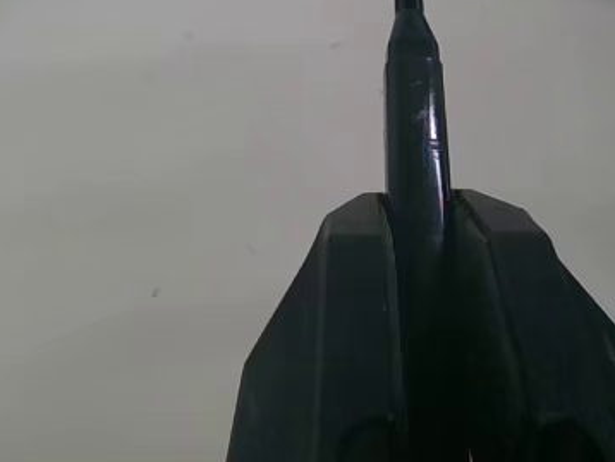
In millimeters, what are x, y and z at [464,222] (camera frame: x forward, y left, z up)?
(82, -19, 1)

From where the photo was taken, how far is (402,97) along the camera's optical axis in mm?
94

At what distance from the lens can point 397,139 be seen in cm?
9.2

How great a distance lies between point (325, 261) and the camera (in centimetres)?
7.5

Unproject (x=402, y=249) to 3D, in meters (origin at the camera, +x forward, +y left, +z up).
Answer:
(0.085, -0.012, -0.002)

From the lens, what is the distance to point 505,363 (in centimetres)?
6.3

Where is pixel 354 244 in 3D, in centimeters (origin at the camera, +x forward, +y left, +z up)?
(7.7, -0.5, -0.1)

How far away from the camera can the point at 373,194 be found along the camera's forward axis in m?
0.095

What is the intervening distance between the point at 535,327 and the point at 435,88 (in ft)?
0.144

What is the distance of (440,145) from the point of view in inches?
3.63

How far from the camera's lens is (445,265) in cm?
8.3

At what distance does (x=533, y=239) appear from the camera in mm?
74

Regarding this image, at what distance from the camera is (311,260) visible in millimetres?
77
